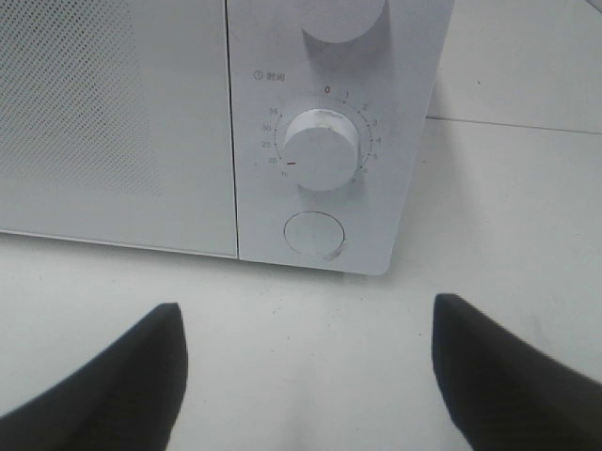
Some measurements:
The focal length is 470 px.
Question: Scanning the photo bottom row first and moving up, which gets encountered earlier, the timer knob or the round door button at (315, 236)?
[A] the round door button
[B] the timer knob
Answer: [A] the round door button

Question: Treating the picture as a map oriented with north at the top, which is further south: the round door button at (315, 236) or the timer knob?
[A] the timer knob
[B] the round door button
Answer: [B] the round door button

